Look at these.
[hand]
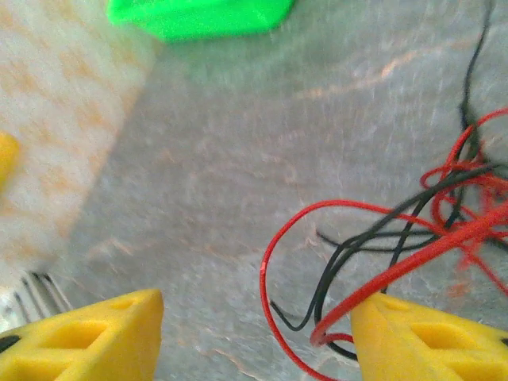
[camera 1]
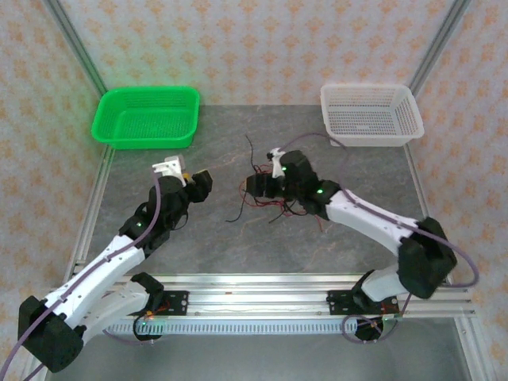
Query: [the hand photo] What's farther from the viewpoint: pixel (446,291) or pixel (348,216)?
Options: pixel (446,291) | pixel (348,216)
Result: pixel (348,216)
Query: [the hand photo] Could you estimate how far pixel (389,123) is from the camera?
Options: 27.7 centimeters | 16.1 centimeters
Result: 27.7 centimeters
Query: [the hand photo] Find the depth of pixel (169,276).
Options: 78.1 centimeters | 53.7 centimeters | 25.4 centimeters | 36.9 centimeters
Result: 36.9 centimeters
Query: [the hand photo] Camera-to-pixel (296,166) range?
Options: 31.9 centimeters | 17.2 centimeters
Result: 31.9 centimeters
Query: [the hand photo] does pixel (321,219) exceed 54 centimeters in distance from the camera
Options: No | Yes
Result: No
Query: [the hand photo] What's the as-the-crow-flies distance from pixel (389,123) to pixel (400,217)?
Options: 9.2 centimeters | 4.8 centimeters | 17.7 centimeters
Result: 9.2 centimeters
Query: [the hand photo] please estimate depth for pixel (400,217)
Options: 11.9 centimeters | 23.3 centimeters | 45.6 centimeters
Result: 23.3 centimeters
